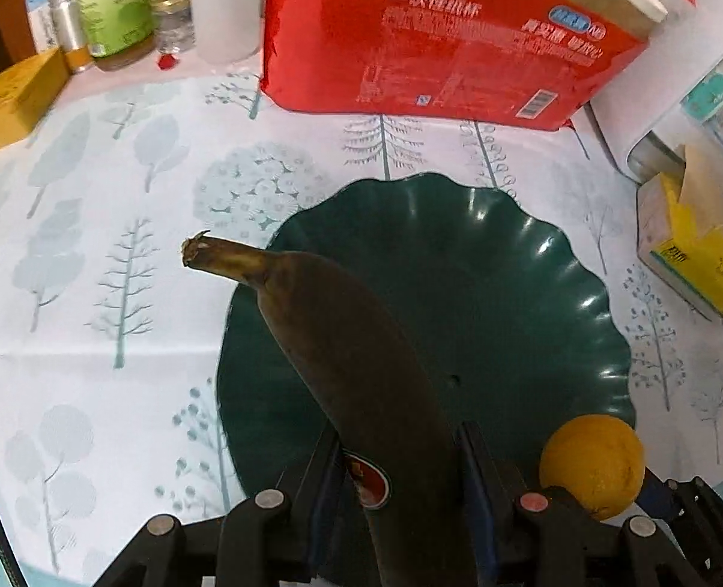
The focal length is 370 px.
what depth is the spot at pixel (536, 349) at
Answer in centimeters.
20.6 cm

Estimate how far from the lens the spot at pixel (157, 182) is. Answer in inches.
8.6 in

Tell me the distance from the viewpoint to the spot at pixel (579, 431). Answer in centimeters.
13.6 cm

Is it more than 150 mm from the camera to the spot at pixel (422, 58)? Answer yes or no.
Yes

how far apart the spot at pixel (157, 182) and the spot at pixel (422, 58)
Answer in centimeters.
19.4 cm

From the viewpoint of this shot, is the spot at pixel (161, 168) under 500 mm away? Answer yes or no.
Yes

